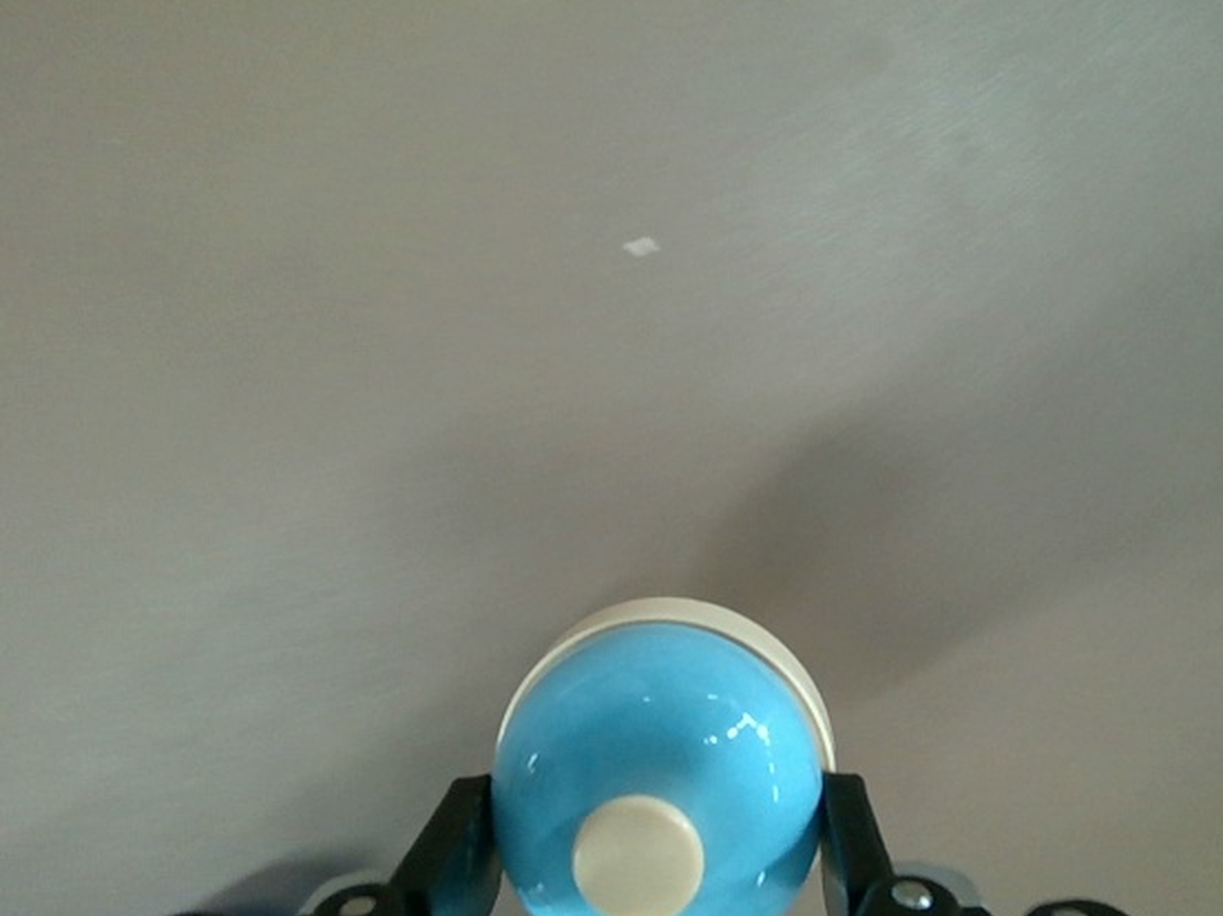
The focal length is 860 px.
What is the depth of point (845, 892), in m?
0.122
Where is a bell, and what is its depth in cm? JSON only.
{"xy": [646, 819], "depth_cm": 12.3}
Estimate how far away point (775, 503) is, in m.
0.218
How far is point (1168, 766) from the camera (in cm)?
22.4
